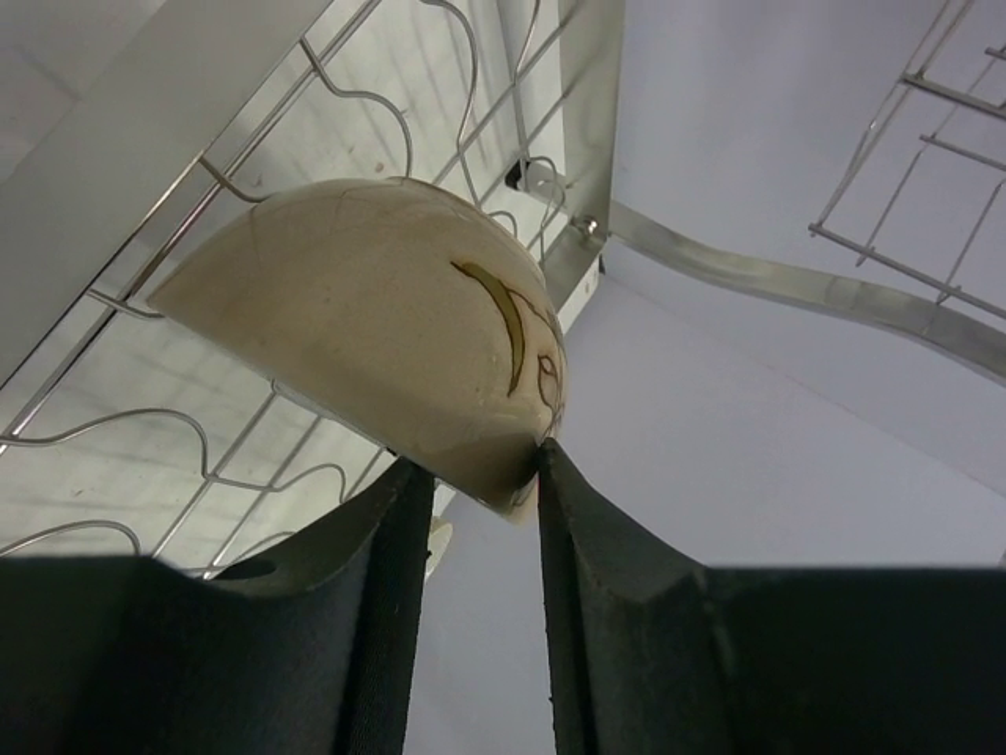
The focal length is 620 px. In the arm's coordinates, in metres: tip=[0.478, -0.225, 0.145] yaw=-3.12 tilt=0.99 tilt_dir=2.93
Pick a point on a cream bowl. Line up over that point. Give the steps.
Cream bowl: pixel (378, 331)
Going straight down, the gripper lands at: (478, 483)
Error right in the picture ≈ 0.002 m
Error up in the picture ≈ 0.041 m
Picture right, in the arm's axes = (cos(yaw), sin(yaw)) = (cos(-3.12), sin(-3.12)) = (-1.000, -0.022)
Picture up, in the arm's axes = (-sin(yaw), cos(yaw)) = (0.022, -1.000)
Move = error right · picture right + error up · picture up = 0.002 · (-1.000, -0.022) + 0.041 · (0.022, -1.000) = (-0.001, -0.041) m
Target = tip + move = (0.478, -0.225) + (-0.001, -0.041) = (0.477, -0.266) m
Length of the move = √((-0.001)² + (-0.041)²) = 0.041 m
Lined up before the move (within 0.02 m)? 0.041 ≥ 0.02, so no
